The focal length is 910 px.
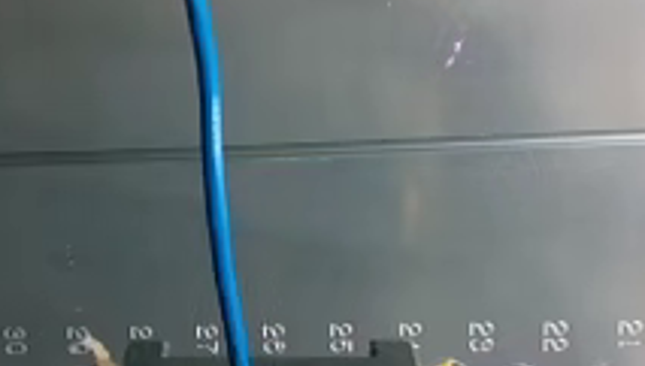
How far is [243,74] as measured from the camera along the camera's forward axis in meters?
0.256

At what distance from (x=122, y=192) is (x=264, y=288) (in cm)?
5.0

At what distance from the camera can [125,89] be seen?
0.846 ft

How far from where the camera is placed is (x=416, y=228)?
0.851 ft

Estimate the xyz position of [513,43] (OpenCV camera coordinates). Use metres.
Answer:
(0.050, -0.036, 0.252)

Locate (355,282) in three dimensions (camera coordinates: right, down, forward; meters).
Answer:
(0.010, 0.029, 0.262)

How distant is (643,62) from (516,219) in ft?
0.169

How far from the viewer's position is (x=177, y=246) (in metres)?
0.263

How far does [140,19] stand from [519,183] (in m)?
0.114

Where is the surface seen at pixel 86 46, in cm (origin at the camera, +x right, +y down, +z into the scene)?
(-6.6, -3.8, 25.7)

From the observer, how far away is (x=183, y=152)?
0.260 metres

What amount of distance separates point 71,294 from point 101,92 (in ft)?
0.200

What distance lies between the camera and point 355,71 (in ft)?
0.834

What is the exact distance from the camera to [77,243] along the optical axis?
0.265 meters

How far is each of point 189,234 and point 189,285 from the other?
0.016 meters

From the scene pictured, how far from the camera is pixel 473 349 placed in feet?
0.864

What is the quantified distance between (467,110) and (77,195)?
11.3 centimetres

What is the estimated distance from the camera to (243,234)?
262 millimetres
